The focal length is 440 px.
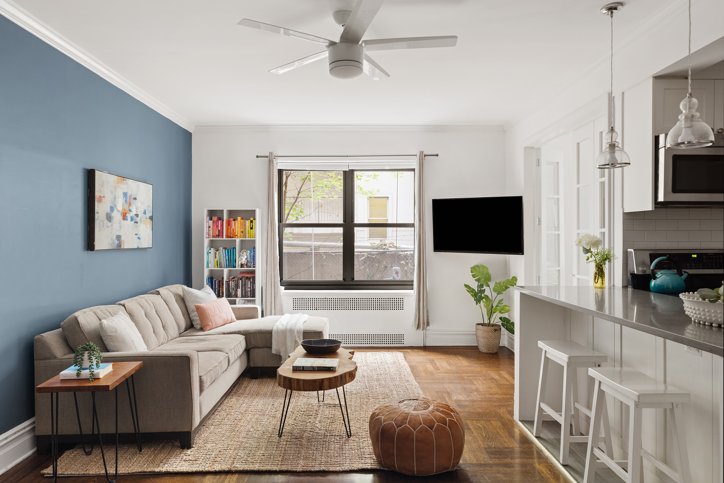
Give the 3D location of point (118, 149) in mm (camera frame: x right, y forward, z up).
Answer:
(-2050, 3664, 778)

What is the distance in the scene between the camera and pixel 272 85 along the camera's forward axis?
3.86m

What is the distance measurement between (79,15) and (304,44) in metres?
1.37

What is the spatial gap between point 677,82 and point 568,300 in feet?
5.30

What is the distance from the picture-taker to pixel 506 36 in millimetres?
2920

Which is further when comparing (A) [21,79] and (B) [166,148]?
(B) [166,148]

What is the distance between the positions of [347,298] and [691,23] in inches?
156

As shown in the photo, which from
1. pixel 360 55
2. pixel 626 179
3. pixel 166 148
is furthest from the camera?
pixel 166 148

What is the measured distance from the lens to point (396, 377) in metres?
4.05

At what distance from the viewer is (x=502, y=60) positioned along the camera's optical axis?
3336mm

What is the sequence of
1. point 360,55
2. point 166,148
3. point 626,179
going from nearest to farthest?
point 360,55 → point 626,179 → point 166,148

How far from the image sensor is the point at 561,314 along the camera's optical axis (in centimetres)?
305

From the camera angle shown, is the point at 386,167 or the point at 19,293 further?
the point at 386,167

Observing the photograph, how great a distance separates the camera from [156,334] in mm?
3496

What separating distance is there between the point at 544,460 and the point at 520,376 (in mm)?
603

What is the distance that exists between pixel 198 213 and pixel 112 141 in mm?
1807

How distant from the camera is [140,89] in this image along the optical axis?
12.9ft

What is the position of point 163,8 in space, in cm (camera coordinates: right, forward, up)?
(-116, 255, 136)

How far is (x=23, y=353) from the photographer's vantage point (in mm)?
2641

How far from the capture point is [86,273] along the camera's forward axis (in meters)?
3.24

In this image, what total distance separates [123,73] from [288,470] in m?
3.26

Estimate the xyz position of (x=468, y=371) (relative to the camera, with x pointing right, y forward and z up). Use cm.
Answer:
(106, 431, -129)
